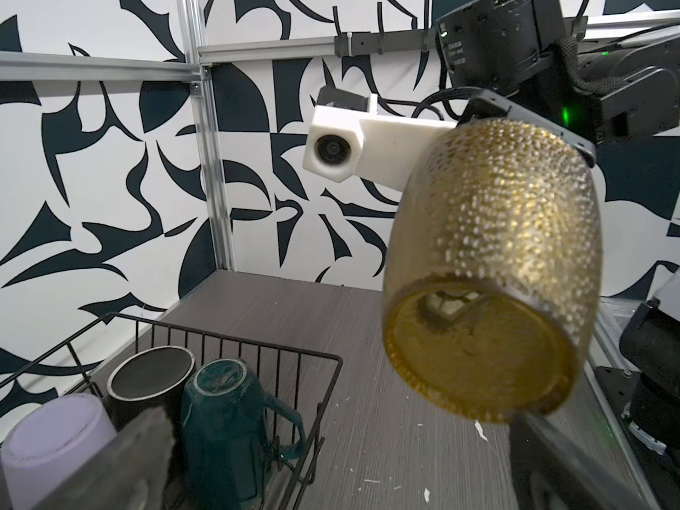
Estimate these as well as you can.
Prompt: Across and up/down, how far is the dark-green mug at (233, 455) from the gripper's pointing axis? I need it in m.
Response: It's 0.087 m to the left and 0.217 m down in the gripper's frame.

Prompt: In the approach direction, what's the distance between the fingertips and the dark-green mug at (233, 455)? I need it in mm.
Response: I'd say 131 mm.

